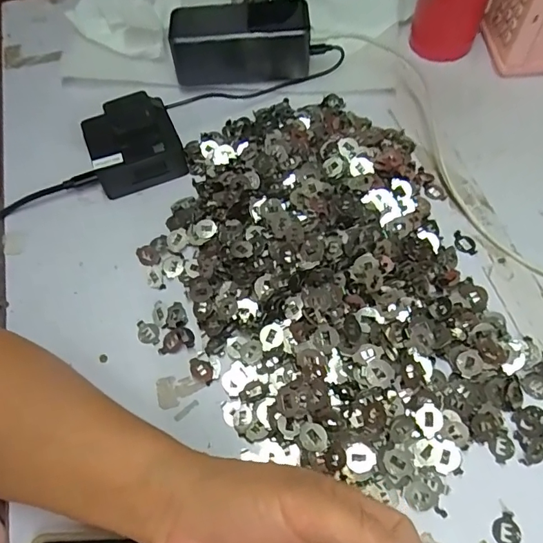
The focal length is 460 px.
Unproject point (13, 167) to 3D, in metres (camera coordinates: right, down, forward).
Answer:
(-0.369, -0.146, 0.659)

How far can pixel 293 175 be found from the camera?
39.5cm

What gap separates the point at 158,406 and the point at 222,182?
0.193 m

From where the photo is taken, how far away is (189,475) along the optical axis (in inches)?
8.61

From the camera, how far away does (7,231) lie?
15.63 inches

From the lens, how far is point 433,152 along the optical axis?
42.8 cm

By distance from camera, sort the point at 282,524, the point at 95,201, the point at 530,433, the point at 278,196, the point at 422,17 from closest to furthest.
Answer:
1. the point at 282,524
2. the point at 530,433
3. the point at 278,196
4. the point at 95,201
5. the point at 422,17

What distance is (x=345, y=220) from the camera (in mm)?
358

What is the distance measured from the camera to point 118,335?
0.344m

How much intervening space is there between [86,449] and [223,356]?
12.1 centimetres

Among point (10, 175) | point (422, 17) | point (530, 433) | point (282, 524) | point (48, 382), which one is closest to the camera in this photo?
point (282, 524)

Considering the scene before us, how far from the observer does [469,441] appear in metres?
0.297

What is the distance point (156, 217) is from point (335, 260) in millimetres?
160

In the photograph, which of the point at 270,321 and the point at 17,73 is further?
the point at 17,73

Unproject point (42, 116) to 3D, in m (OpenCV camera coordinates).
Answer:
(-0.280, -0.188, 0.570)

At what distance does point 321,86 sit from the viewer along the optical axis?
18.94 inches

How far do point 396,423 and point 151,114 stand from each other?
1.046 feet

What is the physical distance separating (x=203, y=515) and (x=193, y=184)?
11.33 inches

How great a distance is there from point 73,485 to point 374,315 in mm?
211

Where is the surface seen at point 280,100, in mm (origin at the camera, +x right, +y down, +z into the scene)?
(8, -168, 473)

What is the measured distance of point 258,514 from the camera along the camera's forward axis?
0.650ft

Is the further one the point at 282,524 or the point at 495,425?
the point at 495,425
